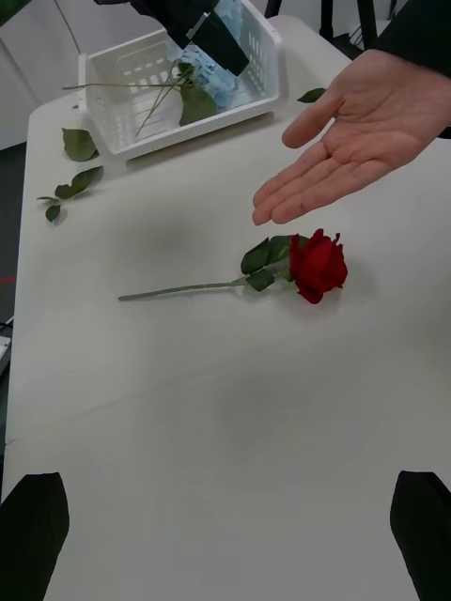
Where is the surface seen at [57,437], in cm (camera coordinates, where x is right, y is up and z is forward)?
(-19.3, -16.0, 43.4)

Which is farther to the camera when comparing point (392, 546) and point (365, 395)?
point (365, 395)

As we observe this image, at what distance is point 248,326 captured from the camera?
46.1 centimetres

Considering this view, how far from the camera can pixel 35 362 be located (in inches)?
19.78

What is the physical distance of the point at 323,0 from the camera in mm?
1213

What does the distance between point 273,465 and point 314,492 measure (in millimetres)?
44

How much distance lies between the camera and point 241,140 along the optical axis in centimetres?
67.8

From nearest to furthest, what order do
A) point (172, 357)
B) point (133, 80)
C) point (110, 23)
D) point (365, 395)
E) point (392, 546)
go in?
point (392, 546) → point (365, 395) → point (172, 357) → point (133, 80) → point (110, 23)

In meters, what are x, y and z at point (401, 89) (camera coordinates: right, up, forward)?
(0.130, 0.153, 0.263)

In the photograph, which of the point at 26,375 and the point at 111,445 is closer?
the point at 111,445

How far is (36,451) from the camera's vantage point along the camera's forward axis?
0.43 metres

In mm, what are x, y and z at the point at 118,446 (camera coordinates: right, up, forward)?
(-114, -162, 412)

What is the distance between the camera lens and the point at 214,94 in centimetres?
69.4

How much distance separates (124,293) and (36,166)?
0.46 m

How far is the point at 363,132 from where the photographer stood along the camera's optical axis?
286 mm

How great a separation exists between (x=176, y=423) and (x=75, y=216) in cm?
43.5

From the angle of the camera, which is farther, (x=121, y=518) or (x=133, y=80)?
(x=133, y=80)

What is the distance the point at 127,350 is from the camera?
48.0 cm

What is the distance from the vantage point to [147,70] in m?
0.81

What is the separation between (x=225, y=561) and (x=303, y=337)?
239 mm

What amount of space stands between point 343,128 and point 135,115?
63.4cm

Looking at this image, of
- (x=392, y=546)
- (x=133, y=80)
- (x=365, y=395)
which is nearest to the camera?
(x=392, y=546)

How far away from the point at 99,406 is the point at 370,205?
45.6 centimetres
